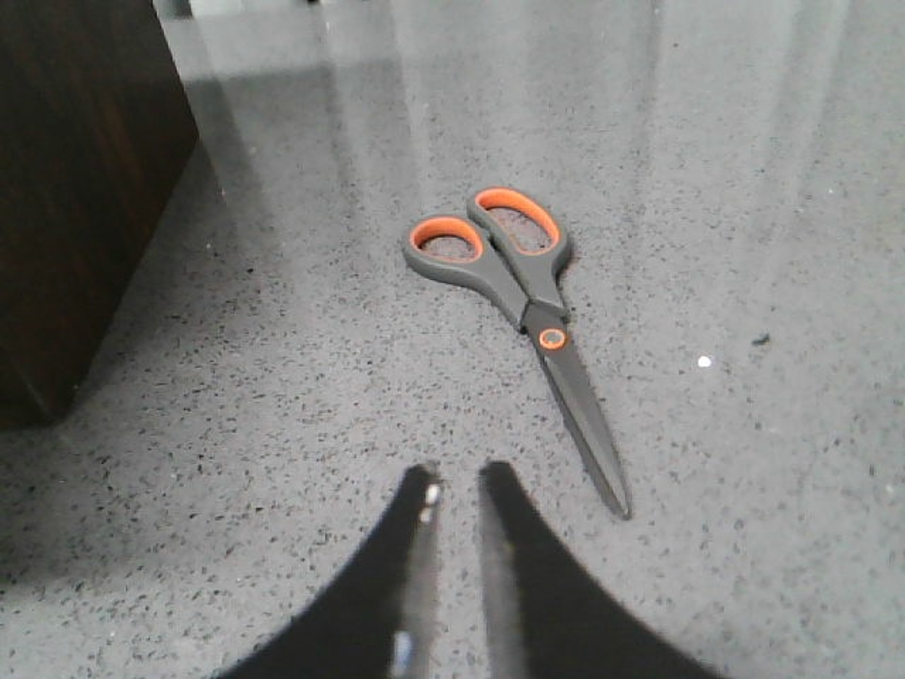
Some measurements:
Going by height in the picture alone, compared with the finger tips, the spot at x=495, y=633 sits lower.
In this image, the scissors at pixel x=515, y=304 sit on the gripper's right.
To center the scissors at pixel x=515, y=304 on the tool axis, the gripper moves 28 mm to the right and 28 mm down.
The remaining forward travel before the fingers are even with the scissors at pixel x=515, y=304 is 191 mm.
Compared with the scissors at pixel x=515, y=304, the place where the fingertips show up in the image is lower.
